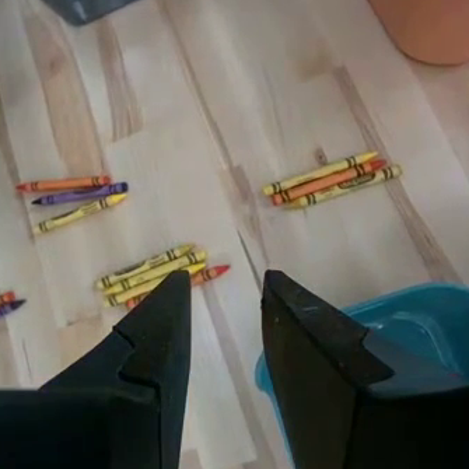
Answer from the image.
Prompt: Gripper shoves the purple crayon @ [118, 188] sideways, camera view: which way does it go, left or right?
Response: left

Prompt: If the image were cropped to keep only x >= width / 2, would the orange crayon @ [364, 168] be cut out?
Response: no

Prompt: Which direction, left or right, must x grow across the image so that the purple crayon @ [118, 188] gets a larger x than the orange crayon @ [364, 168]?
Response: left

